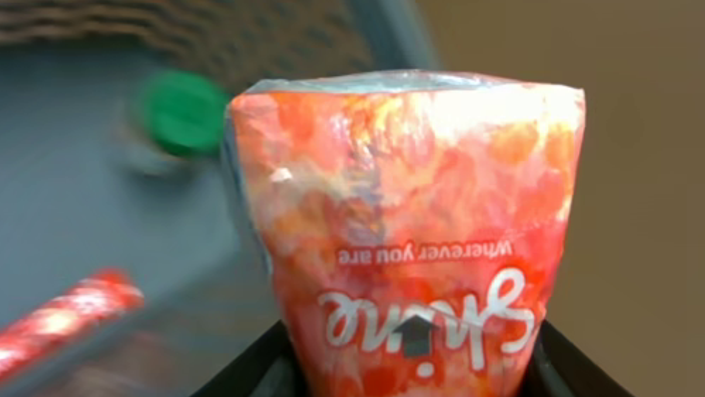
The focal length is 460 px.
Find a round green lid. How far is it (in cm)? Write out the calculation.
Location: (184, 102)
Edges: (174, 155), (189, 73)
Span in pixels = √((189 - 174)² + (155 - 73)²) = 83 px
True span ≈ 6.5 cm
Distance = focal length × true span / span in pixels = 460 × 6.5 / 83 = 36.0 cm
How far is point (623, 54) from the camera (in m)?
0.500
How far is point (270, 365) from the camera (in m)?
0.069
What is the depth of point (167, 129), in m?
0.333
